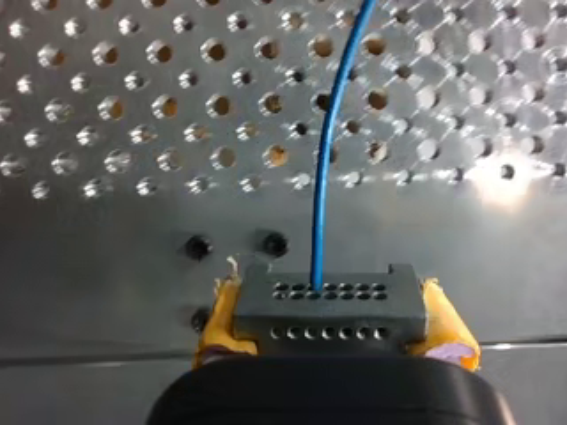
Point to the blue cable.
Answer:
[326, 133]

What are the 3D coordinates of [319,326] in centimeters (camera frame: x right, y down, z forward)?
(0.8, 2.4, 11.0)

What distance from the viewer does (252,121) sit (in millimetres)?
207

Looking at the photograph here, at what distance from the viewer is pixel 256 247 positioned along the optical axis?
0.697 feet

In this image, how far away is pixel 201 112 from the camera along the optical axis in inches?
8.15

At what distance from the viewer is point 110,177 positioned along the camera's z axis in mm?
212

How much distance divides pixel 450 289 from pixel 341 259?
46 millimetres

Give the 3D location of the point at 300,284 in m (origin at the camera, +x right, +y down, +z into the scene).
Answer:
(0.004, 0.016, 0.121)

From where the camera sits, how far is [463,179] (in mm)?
206

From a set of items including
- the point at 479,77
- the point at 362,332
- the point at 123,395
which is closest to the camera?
the point at 362,332

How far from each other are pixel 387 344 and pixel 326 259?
10.2 centimetres

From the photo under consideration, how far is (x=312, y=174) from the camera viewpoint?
8.22 inches

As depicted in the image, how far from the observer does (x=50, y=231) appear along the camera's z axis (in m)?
0.215

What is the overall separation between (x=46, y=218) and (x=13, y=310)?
4.0cm

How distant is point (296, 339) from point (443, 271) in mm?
117

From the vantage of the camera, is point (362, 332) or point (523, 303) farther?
point (523, 303)

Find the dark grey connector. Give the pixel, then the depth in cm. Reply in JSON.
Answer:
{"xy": [330, 307], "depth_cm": 11.2}

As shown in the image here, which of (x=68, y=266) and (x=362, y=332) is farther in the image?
(x=68, y=266)

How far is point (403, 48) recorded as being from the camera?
201mm
